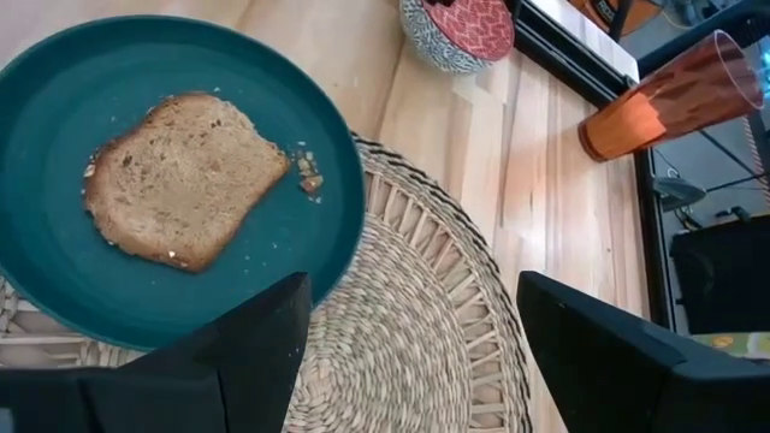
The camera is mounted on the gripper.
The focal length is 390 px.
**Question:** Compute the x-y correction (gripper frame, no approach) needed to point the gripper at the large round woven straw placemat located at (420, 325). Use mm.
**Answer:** 17 to the right and 122 down

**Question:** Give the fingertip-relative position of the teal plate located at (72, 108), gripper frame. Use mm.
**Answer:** 175 to the left, 39 up and 117 forward

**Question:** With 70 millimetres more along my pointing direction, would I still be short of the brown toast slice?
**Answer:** yes

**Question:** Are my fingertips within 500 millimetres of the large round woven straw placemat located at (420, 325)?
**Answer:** yes

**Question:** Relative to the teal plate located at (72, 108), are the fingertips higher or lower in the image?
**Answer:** lower

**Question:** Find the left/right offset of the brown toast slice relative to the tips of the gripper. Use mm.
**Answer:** 127 to the left

